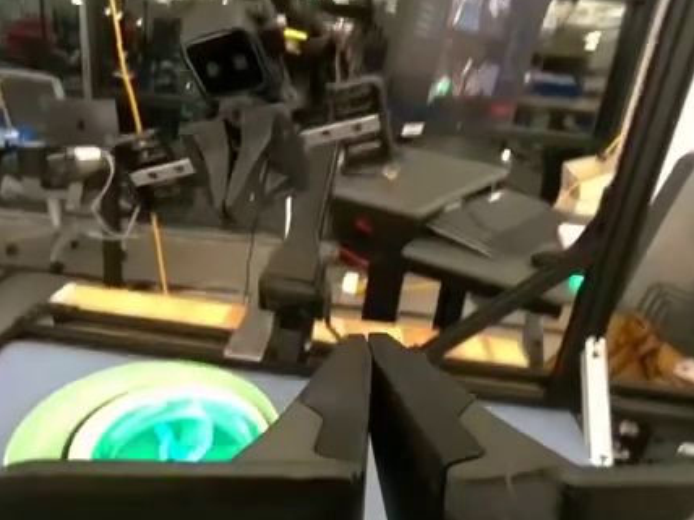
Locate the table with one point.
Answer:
[307,514]

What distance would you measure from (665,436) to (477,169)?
0.864 metres

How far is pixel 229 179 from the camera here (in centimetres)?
31.7

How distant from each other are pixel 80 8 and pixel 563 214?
301.1 centimetres

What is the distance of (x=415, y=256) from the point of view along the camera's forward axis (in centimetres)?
100.7

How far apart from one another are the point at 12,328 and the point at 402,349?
0.747 m

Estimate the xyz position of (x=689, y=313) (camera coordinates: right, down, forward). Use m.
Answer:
(0.729, 0.114, 1.156)

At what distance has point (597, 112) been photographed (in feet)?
11.049

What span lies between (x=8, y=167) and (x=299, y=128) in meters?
1.977

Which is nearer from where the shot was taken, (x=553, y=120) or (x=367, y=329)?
(x=367, y=329)

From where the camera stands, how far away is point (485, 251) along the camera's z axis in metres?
0.999

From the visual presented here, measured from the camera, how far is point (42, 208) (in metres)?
3.275

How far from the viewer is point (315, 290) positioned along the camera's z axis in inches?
25.32

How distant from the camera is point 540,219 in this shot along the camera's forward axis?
3.945 feet

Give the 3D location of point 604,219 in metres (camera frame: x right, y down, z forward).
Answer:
(0.288, -0.045, 0.606)

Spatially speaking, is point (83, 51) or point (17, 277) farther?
point (83, 51)

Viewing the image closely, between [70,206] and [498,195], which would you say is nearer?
[498,195]

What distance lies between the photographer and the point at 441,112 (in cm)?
105.6
